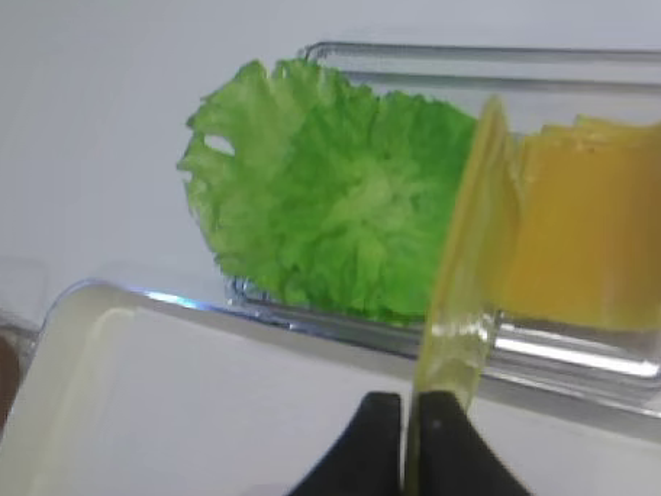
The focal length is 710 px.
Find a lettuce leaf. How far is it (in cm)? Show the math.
Position in the image: (329, 205)
Endpoints: (284, 301), (344, 77)
Size in the image = sqrt((344 - 284)^2 + (301 - 77)^2) = 232 px
Actual size ≈ 11.5 cm
Depth = focal length * actual size / size in the image = 710 * 11.5 / 232 = 35.2 cm
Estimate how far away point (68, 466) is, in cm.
40.8
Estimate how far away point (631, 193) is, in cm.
29.3
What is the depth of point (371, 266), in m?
0.328
